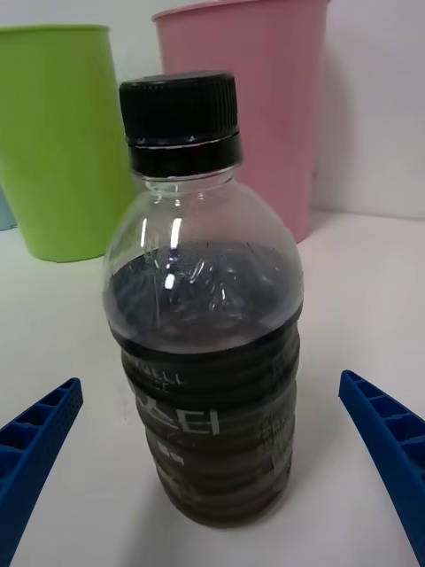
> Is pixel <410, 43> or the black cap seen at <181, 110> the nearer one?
the black cap seen at <181, 110>
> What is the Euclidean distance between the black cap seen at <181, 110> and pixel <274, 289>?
roughly 53 mm
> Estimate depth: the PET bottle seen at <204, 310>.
roughly 94 mm
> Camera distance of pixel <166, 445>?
roughly 130 mm
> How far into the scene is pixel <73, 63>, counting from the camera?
roughly 309 mm
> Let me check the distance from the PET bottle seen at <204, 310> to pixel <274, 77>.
roughly 268 mm
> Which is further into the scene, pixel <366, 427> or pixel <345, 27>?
pixel <345, 27>
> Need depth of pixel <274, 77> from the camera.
roughly 285 mm
